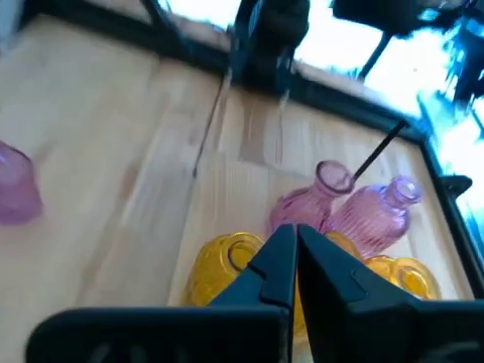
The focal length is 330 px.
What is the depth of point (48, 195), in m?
0.348
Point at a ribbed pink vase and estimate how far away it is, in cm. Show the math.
Location: (304, 207)
Edge pixels: (297, 190), (325, 221)
Span in pixels = sqrt((325 - 297)**2 + (221 - 190)**2) = 42 px
True span ~ 4.0 cm
Depth = focal length * true span / span in pixels = 330 * 4.0 / 42 = 31.4 cm
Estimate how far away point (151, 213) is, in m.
0.378
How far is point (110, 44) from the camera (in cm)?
54.4
